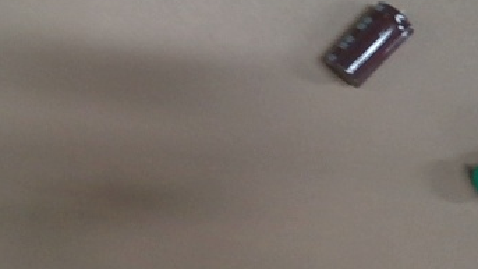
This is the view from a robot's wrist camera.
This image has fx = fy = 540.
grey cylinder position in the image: not in view
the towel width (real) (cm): towel not visible
